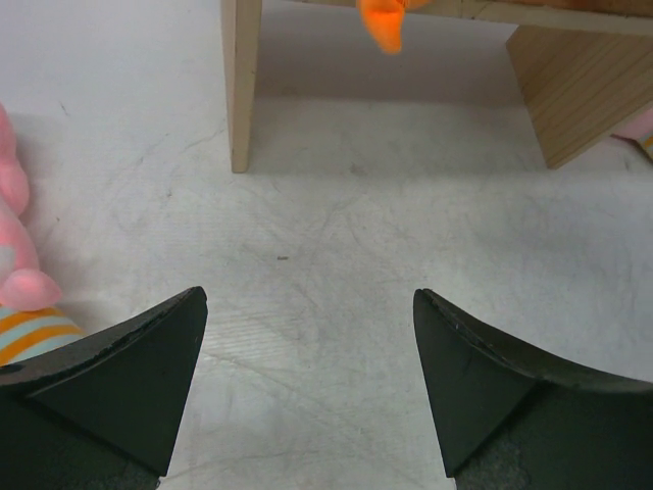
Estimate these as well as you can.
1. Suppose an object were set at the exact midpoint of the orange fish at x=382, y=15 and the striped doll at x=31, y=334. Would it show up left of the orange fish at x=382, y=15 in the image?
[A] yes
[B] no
A
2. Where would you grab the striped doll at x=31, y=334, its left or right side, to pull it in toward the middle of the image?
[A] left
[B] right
B
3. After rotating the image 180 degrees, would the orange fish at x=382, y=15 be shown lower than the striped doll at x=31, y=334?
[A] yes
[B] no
A
